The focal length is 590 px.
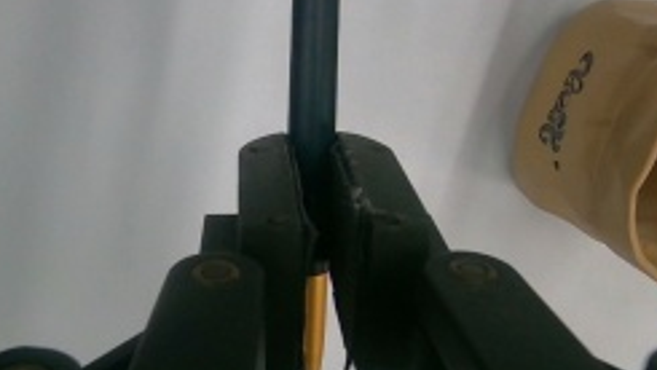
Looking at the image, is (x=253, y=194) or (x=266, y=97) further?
(x=266, y=97)

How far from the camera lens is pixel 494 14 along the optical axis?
0.22m

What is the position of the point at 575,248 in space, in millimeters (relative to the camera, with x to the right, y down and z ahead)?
(104, 27, 257)

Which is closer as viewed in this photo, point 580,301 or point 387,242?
point 387,242

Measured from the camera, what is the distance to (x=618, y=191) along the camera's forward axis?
17.2 centimetres

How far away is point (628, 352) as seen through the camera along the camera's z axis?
277 millimetres

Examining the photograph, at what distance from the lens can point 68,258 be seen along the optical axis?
225mm

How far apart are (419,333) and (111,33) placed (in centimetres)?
17.1

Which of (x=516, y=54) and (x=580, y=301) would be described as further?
(x=580, y=301)

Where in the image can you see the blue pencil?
(317, 17)

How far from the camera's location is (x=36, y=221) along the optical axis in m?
0.22

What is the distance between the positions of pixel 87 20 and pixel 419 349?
177 millimetres

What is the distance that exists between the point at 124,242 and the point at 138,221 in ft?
0.04

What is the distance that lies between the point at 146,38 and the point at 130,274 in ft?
0.31

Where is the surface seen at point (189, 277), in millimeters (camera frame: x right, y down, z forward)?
(-18, 12, 74)

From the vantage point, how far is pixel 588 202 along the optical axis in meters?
0.19

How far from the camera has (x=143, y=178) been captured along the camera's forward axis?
0.22 metres

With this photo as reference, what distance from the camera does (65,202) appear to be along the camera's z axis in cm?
21.9
